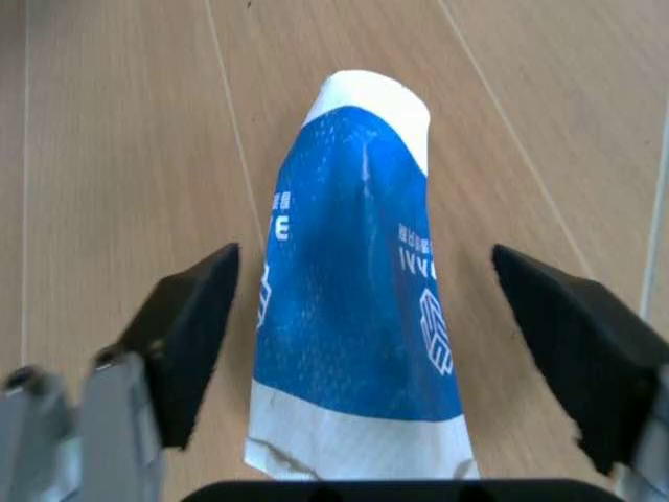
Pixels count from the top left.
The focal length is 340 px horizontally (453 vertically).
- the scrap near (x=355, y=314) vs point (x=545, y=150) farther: Point (x=545, y=150)
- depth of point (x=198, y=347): 89 millimeters
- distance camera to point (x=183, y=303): 86 millimeters
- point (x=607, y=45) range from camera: 184 millimeters
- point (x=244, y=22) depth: 235 millimeters
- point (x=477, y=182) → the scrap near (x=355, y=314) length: 101 millimeters
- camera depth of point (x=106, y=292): 193 millimeters
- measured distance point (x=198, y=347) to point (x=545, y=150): 181 millimeters
